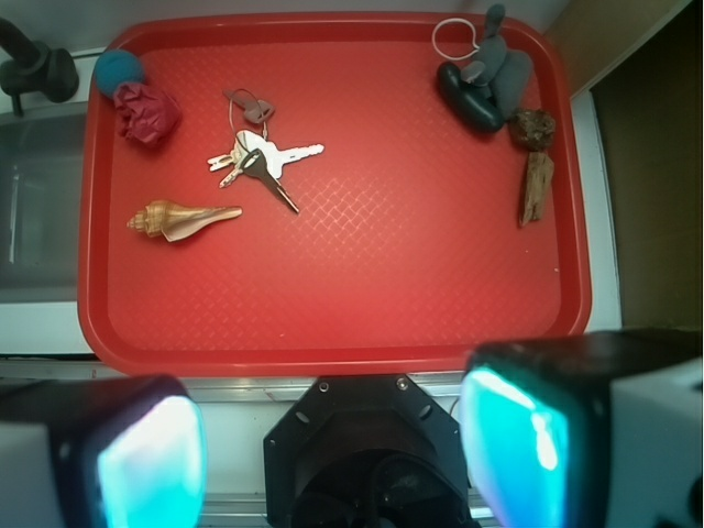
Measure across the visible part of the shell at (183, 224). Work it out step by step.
Physical size: about 2.5 cm
Opposite edges: (182, 239), (185, 206)
Size in pixels = sqrt((185 - 182)^2 + (239 - 206)^2) = 33 px
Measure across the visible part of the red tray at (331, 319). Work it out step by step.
Physical size: about 40.6 cm
Opposite edges: (83, 196), (581, 192)
Size in pixels = sqrt((581 - 83)^2 + (196 - 192)^2) = 498 px
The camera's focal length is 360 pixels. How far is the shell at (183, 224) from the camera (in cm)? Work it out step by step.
Distance from the camera = focal length * physical size / size in pixels = 360 * 2.5 / 33 = 27.3 cm
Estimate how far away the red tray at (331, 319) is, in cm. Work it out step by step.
Distance from the camera = focal length * physical size / size in pixels = 360 * 40.6 / 498 = 29.3 cm
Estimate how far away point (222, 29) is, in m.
0.30
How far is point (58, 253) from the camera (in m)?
0.29
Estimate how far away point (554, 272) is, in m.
0.29
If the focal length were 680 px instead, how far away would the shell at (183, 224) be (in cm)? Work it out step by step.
Distance from the camera = focal length * physical size / size in pixels = 680 * 2.5 / 33 = 51.5 cm
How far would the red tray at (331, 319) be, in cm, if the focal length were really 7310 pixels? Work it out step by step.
Distance from the camera = focal length * physical size / size in pixels = 7310 * 40.6 / 498 = 596.0 cm
